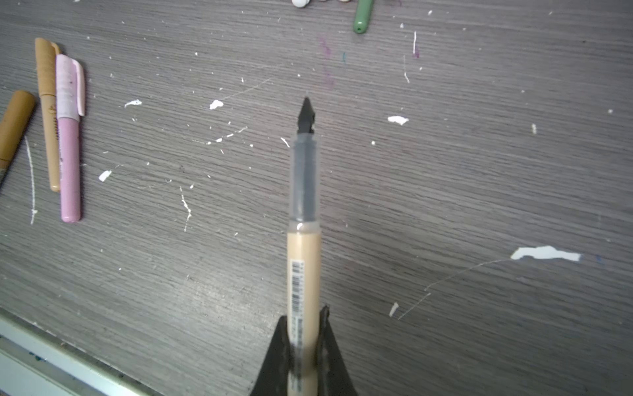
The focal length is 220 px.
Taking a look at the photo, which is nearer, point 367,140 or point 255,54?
point 367,140

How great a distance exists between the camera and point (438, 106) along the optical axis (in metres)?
0.149

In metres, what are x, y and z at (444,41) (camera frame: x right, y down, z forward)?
(0.100, -0.104, 0.156)

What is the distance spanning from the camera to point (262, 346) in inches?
5.58

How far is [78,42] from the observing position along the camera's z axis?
0.207 m

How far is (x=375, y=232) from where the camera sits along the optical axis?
143 mm

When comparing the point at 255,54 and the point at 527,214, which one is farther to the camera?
the point at 255,54

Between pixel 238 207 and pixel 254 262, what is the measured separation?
0.124 ft

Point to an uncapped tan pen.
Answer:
(304, 247)

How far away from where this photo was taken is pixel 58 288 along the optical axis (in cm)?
17.0

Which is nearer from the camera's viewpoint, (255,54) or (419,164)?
(419,164)

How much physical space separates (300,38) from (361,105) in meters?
0.072

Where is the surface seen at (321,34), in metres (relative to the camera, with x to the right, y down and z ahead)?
(0.014, -0.120, 0.171)

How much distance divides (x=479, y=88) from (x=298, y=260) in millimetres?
165

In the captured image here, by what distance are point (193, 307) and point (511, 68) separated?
261 millimetres

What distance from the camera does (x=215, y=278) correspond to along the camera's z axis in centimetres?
15.3

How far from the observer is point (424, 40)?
0.158 m

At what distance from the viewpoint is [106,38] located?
0.667 ft
